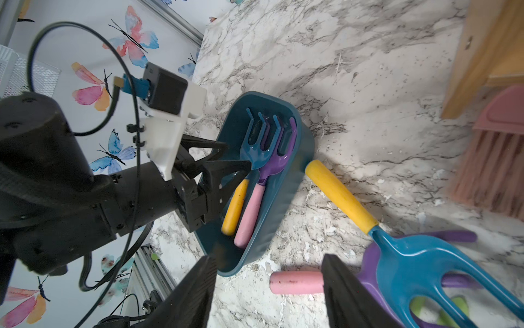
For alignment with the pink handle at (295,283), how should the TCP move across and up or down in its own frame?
To center the pink handle at (295,283) on the tool axis, the gripper moves 3.8 centimeters right and 13.9 centimeters down.
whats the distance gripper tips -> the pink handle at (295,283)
Right now, the pink handle at (295,283) is 16.5 centimeters from the gripper tips.
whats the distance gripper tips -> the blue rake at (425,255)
Right now, the blue rake at (425,255) is 15.6 centimeters from the gripper tips.
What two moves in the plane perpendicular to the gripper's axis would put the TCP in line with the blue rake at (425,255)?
To center the blue rake at (425,255) on the tool axis, the gripper moves 14.0 centimeters right and 5.0 centimeters down.
